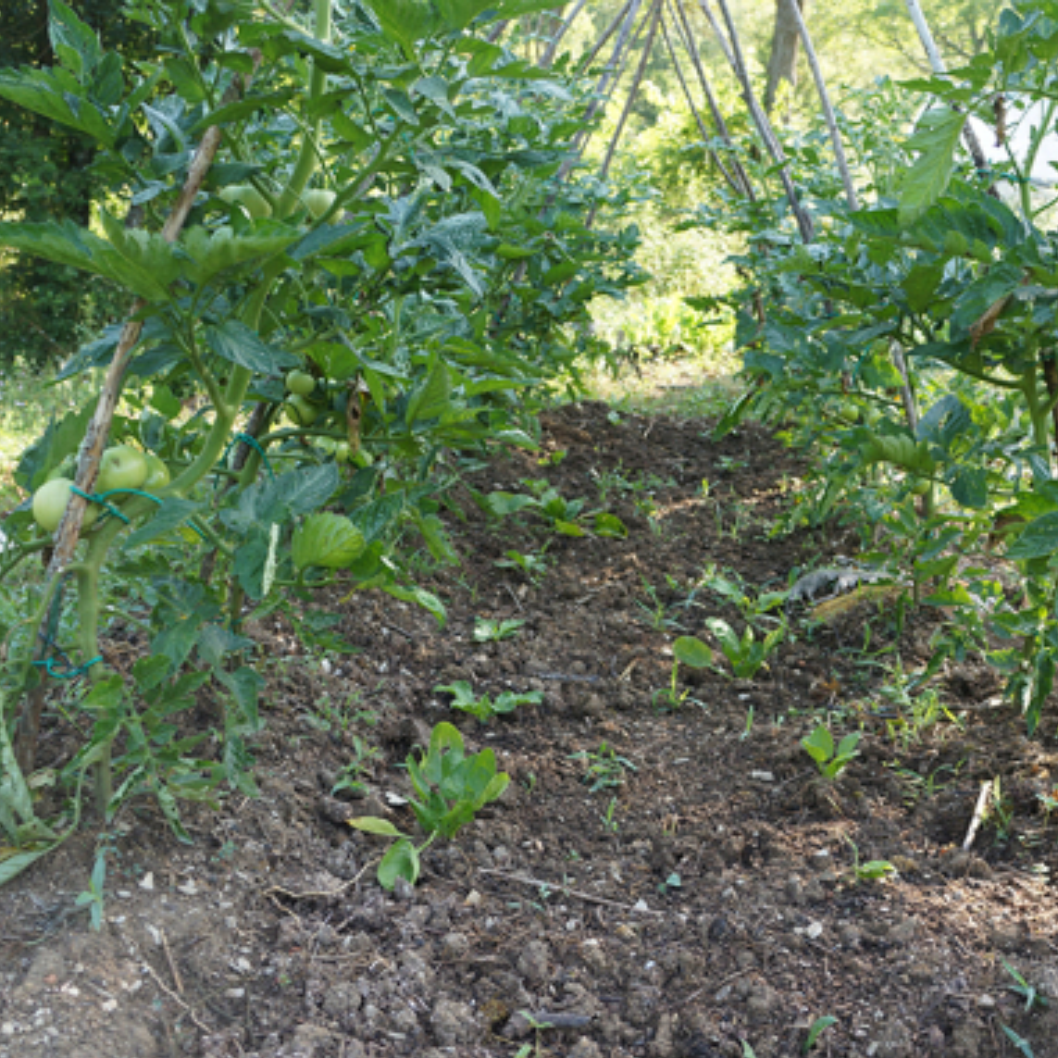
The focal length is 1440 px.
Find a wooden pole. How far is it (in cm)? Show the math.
Position in the image: (695, 109)
Edge pixels: (659, 23), (740, 195)
Span in pixels = sqrt((740 - 659)^2 + (195 - 23)^2) = 190 px
Actual span: about 60.5 cm
Depth = focal length * actual span / span in pixels = 1440 * 60.5 / 190 = 458.5 cm
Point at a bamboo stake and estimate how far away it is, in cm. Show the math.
Position in the image: (98, 448)
Edge pixels: (15, 759), (215, 126)
Span in pixels = sqrt((215 - 15)^2 + (759 - 126)^2) = 664 px
Actual span: about 79.4 cm
Depth = focal length * actual span / span in pixels = 1440 * 79.4 / 664 = 172.2 cm
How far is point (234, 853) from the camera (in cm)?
193.2
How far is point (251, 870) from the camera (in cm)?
192.7
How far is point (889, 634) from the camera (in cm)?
283.7
